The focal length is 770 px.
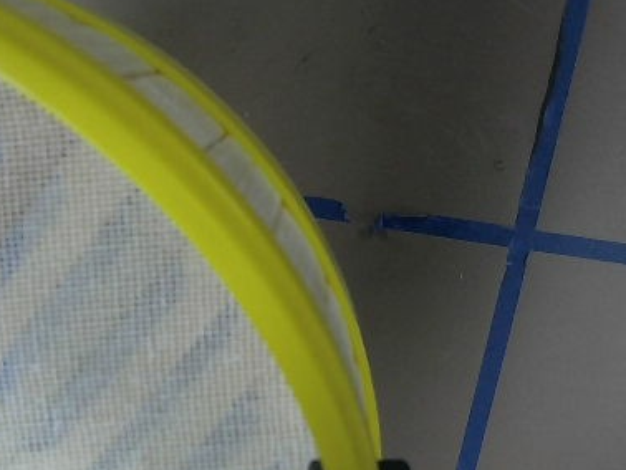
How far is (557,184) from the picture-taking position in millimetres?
349

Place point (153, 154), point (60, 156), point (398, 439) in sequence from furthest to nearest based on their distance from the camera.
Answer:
point (398, 439) → point (60, 156) → point (153, 154)

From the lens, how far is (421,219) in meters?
0.354

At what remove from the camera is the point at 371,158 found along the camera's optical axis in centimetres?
34.6

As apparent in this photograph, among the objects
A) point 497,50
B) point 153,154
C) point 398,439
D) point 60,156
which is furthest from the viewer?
point 398,439

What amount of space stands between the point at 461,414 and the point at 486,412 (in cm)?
1.2

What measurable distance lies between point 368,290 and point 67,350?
0.754 ft

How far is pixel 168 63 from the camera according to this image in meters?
0.143

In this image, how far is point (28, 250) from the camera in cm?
14.1

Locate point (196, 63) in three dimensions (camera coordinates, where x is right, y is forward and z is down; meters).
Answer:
(-0.051, 0.335, -0.076)

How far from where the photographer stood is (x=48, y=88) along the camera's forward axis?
0.329 ft

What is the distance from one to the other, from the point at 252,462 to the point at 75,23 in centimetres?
8.7

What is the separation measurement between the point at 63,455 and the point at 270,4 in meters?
0.230

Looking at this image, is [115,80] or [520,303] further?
[520,303]

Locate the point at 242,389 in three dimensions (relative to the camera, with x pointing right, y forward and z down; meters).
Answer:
(-0.013, 0.146, 0.029)

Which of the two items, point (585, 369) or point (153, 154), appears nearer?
point (153, 154)

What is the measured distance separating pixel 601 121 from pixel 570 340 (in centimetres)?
10.6

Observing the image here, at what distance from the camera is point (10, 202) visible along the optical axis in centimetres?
13.8

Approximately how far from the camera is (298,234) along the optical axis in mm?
131

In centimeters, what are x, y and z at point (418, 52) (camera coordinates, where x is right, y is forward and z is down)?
(4.6, 33.3, -8.0)

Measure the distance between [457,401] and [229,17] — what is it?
213 mm

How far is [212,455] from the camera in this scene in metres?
0.150

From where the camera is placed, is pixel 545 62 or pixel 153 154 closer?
pixel 153 154
